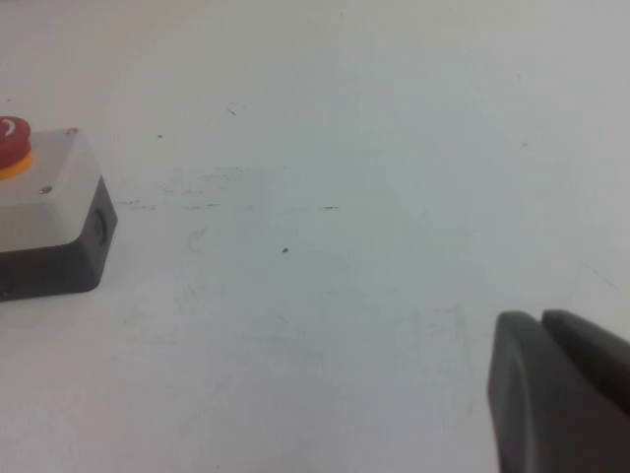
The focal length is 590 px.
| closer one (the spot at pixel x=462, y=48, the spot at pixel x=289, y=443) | The spot at pixel x=289, y=443 |
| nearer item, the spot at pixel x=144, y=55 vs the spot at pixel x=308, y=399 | The spot at pixel x=308, y=399 |
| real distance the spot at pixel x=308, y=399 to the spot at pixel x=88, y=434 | 97mm |
